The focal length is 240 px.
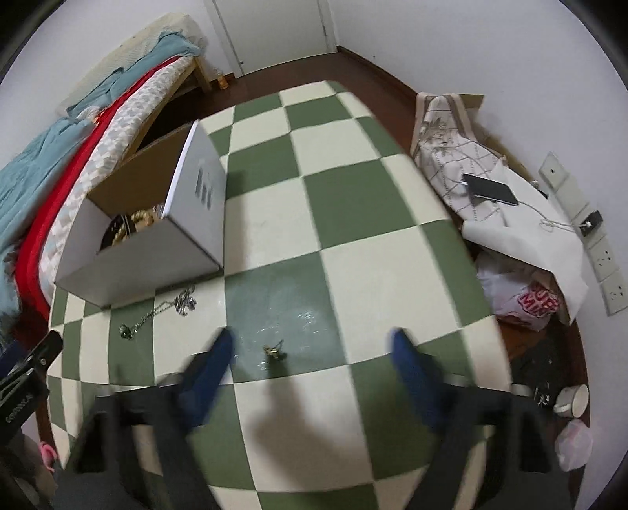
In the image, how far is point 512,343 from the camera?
0.47 metres

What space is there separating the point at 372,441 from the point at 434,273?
116 mm

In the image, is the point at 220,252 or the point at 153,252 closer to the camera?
the point at 153,252

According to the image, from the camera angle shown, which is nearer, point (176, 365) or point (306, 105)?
point (176, 365)

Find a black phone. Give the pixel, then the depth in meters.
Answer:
[491, 191], 0.437 meters

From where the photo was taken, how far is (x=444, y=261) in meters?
0.15

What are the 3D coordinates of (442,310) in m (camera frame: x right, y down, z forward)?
(0.083, 0.028, 0.138)

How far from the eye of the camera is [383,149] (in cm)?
20.9

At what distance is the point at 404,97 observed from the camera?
3.306ft

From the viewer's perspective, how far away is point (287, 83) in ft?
4.26

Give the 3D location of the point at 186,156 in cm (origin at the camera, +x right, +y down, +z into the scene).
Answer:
(-9.2, -8.0, 14.5)

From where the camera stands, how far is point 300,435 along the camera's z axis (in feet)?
0.40

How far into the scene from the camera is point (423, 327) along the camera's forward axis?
137 millimetres

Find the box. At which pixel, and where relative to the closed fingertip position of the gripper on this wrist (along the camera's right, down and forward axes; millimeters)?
(150,250), offset (-113, -48, 10)

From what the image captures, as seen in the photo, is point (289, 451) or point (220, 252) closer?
point (289, 451)

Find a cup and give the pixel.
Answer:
[573, 397]

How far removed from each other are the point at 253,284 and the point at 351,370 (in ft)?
0.30

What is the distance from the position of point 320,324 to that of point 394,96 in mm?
1392

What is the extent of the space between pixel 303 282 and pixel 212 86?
234.1cm

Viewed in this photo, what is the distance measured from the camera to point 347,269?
0.535 ft

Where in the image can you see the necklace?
(165, 310)
